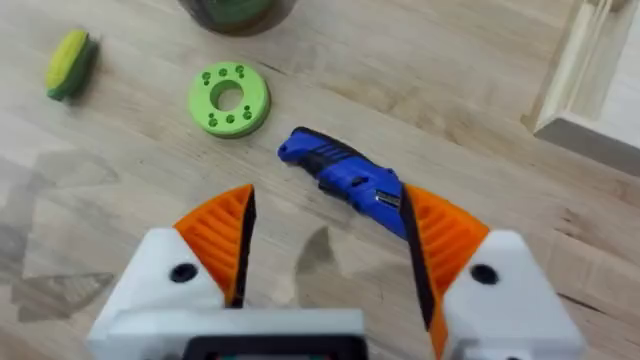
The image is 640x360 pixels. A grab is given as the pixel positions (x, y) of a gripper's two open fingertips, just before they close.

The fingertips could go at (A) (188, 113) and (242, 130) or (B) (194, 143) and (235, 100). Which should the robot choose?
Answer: B

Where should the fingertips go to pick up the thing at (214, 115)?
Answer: [[214, 155], [231, 95]]

